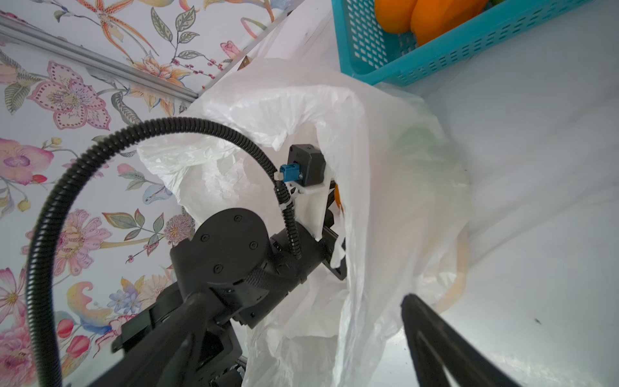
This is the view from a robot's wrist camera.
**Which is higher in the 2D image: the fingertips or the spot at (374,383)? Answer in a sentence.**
The fingertips are higher in the 2D image.

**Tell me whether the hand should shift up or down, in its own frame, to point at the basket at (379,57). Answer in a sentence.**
In the gripper's frame, the vertical direction toward the basket at (379,57) is up.

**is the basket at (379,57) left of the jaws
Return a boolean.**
False

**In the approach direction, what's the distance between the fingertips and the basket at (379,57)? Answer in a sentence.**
Counting only the direction the gripper points, the basket at (379,57) is ahead of the jaw tips by 10.8 inches.

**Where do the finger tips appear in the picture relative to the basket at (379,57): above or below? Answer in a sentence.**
In the picture, the finger tips are below the basket at (379,57).

